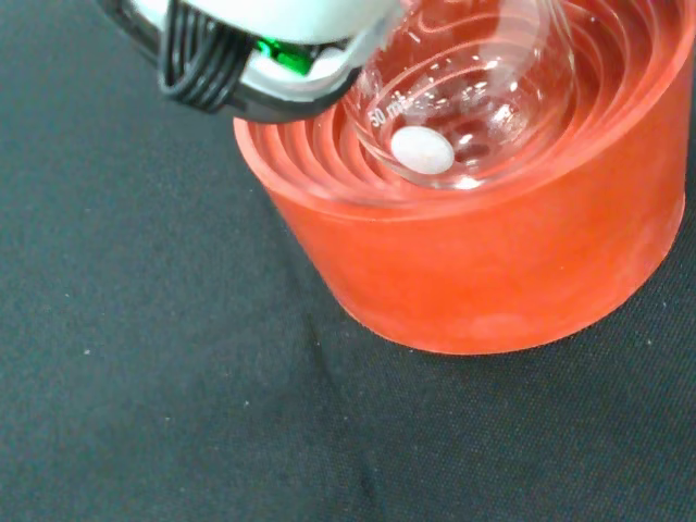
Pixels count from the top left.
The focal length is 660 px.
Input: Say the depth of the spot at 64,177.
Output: Maybe 23.9 cm.
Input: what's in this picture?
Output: a clear glass flask with a white oval piece in it sits in a ridged orange-red holder on a dark cloth, with part of a robot or gripper at the top.
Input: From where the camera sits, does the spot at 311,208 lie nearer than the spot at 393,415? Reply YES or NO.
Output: YES
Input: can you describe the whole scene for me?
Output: a dark, slightly creased cloth covers the surface, and a round orange-red holder with stepped rings inside sits toward the upper right. a clear glass flask rests in the holder with a white oval object at its bottom. at the top, part of a white and black device with dark wires and a green glow pokes into view.
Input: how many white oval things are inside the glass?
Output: just one
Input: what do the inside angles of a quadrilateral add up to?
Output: they add up to 360 degrees.
